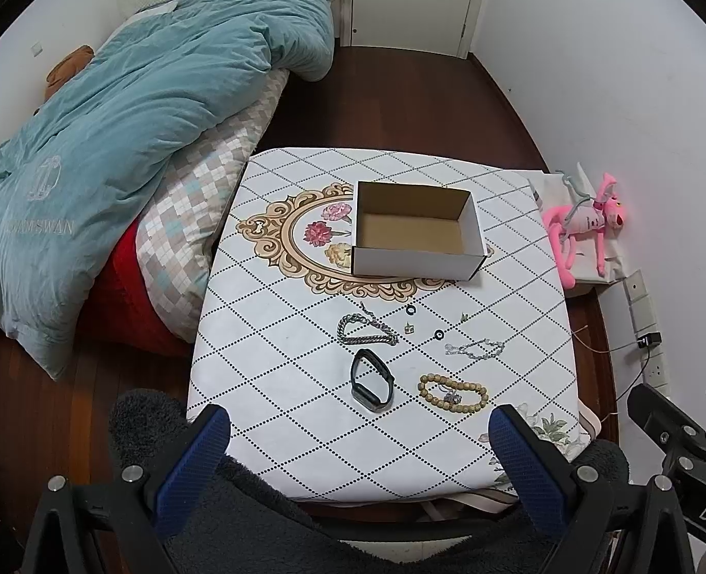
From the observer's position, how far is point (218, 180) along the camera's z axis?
52.3 cm

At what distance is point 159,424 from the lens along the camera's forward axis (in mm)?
303

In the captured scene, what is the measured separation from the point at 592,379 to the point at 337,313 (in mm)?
948

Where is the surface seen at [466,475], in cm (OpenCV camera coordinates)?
(14.5, 23.6, 32.8)

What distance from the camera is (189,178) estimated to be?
0.495m

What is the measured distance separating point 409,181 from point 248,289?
13.12 inches

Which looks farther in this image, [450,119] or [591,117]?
[450,119]

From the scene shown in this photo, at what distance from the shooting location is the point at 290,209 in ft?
1.654

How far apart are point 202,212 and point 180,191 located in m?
0.061

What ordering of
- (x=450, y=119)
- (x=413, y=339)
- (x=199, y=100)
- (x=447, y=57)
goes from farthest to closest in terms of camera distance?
1. (x=447, y=57)
2. (x=450, y=119)
3. (x=199, y=100)
4. (x=413, y=339)

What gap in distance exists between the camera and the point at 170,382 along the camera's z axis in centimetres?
80.6

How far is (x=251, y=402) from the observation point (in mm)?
366

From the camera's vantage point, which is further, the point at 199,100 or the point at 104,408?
the point at 104,408

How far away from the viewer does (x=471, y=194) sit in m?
0.442

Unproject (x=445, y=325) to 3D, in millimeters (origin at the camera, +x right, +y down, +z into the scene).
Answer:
(128, 52, 420)

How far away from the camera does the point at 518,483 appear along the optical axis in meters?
0.075

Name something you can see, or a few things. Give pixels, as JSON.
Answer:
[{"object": "limp bead bracelet", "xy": [452, 393]}]

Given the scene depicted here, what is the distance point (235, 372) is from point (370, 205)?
0.317 meters
